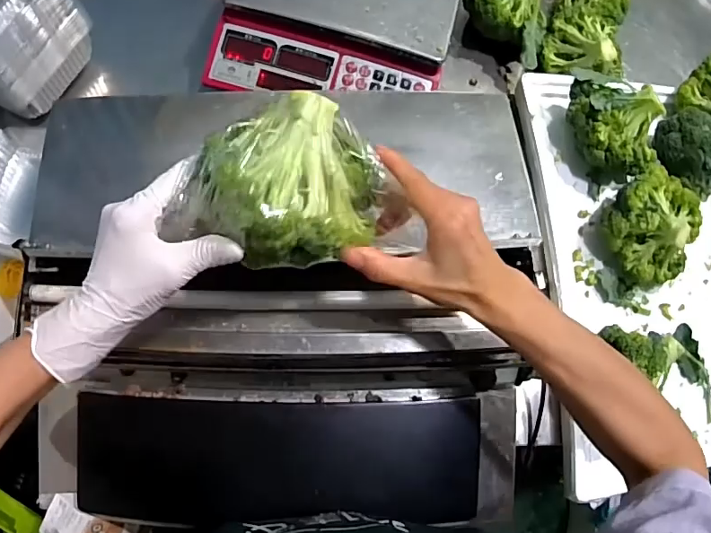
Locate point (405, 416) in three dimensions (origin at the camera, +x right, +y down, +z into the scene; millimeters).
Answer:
(50, 140, 504)

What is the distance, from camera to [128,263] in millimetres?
329

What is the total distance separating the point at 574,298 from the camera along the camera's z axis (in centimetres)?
63.1

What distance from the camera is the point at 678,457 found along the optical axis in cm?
35.3

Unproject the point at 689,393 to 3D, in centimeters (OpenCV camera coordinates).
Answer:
(44.0, 17.1, 60.9)

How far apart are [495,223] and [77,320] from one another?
1.167ft

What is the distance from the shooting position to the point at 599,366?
1.226 feet

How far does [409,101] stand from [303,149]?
0.219m

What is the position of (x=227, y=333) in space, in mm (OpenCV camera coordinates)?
(-109, 58, 465)

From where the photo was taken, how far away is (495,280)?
378mm

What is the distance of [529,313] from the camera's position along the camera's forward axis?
38.1 centimetres

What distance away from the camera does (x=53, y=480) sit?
1.512 ft

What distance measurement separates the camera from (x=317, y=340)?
1.522 feet

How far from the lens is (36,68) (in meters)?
0.583
